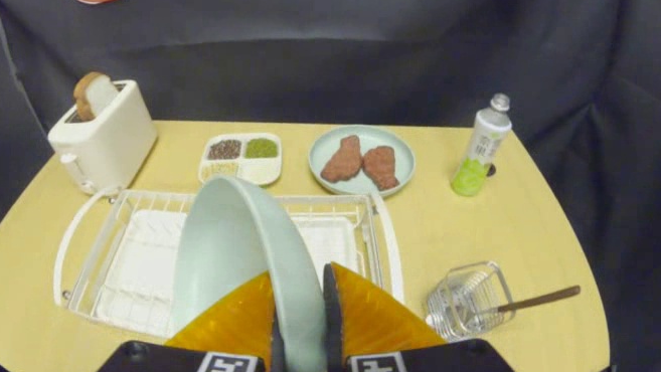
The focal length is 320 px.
Estimate depth: the white toaster @ (105, 144).
(1) 0.467 m (2) 0.301 m
Answer: (1)
What's the range from the camera to the wooden table @ (520, 242)?
(1) 0.869 m (2) 0.176 m (3) 0.510 m (4) 0.300 m
Answer: (3)
What's the camera depth reading for the spot at (154, 205)?
(1) 0.532 m (2) 0.925 m
Answer: (1)
is the spot at (368, 35) nearer to camera compared to the spot at (128, 292)
(1) No (2) Yes
Answer: (1)
